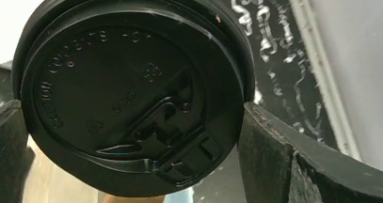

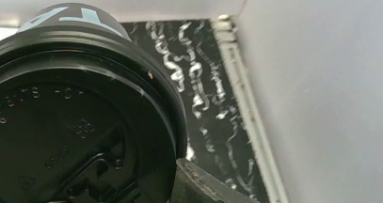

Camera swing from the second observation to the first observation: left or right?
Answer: left
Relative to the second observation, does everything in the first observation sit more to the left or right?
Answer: right
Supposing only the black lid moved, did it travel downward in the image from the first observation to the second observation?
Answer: yes
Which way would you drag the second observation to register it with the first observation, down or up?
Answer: up
